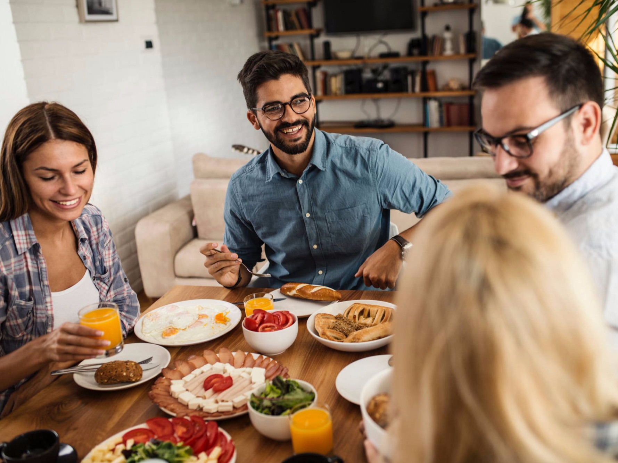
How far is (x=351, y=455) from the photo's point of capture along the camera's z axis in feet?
3.26

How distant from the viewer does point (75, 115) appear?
163 cm

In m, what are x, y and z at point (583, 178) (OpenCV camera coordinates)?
(0.59, -0.11, 1.19)

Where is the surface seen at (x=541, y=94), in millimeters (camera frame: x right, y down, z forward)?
(497, -292, 1174)

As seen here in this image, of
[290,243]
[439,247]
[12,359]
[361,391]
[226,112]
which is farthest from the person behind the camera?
[226,112]

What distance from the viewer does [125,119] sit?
3947mm

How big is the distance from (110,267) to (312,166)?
0.79 meters

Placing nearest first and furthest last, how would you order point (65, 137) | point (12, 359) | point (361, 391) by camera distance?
1. point (361, 391)
2. point (12, 359)
3. point (65, 137)

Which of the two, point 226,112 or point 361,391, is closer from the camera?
point 361,391

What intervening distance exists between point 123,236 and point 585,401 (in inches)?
145

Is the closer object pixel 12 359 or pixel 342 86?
pixel 12 359

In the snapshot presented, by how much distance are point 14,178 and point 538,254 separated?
1.41 m

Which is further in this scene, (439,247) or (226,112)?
(226,112)

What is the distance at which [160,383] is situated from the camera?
124 cm

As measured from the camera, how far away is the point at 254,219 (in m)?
2.10

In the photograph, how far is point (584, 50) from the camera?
1.23 meters

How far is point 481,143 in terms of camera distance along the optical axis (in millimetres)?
1348

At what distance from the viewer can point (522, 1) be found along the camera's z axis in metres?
5.79

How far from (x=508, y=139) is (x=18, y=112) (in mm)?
1289

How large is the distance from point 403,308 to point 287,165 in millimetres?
1456

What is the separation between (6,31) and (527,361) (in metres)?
3.13

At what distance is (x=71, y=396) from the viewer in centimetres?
127

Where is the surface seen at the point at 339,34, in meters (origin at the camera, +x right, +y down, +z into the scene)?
(0.37, -2.38, 6.62)
